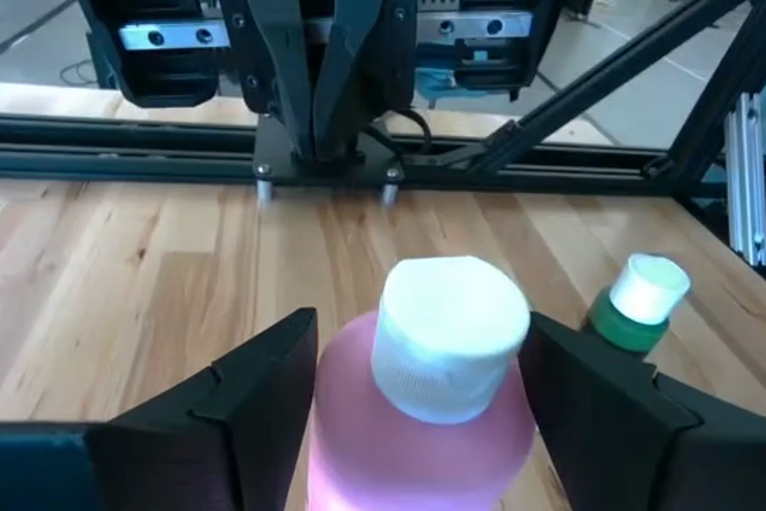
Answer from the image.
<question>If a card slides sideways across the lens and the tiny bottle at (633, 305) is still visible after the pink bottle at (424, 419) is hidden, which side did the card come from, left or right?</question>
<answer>Left.</answer>
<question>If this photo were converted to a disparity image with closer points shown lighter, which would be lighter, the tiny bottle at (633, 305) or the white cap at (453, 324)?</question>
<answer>The white cap.</answer>
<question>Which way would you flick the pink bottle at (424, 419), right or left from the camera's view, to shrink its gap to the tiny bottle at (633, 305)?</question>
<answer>Right.</answer>
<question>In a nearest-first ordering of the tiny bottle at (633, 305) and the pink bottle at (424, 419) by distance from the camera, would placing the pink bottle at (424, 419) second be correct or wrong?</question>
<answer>Wrong.</answer>
